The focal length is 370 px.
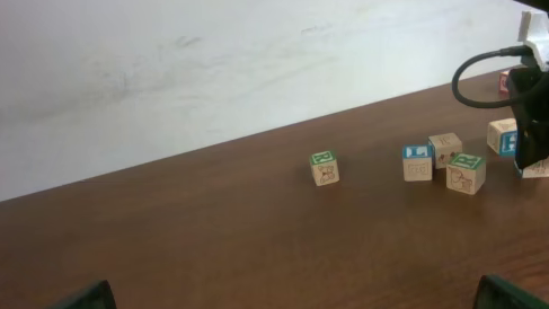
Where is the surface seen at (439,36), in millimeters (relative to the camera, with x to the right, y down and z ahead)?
(276, -197, 601)

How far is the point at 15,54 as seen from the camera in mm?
539

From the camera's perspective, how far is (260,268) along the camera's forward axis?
0.348 m

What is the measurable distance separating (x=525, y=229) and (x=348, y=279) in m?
0.164

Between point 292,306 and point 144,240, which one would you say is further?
point 144,240

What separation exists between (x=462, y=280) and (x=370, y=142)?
10.44 inches

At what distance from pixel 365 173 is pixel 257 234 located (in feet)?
0.512

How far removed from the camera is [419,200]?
37.9cm

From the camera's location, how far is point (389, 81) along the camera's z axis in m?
0.625

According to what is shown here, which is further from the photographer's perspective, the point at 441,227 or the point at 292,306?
the point at 441,227

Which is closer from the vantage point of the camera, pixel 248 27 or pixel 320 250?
pixel 320 250

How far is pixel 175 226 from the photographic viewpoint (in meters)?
0.448

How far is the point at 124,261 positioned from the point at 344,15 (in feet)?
1.512

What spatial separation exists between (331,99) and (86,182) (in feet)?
1.427

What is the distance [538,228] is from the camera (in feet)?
1.000

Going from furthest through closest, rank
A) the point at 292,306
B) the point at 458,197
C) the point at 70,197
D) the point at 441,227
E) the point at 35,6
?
the point at 70,197, the point at 35,6, the point at 458,197, the point at 441,227, the point at 292,306

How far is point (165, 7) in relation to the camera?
0.537 metres

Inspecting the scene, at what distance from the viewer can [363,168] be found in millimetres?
460

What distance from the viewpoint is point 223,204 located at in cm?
46.6

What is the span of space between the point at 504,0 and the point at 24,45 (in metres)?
0.740

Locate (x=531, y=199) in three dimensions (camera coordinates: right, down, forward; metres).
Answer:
(0.252, 0.043, 0.339)

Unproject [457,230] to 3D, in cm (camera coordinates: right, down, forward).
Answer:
(17.0, 7.1, 32.7)

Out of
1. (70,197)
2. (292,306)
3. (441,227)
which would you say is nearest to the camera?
(292,306)
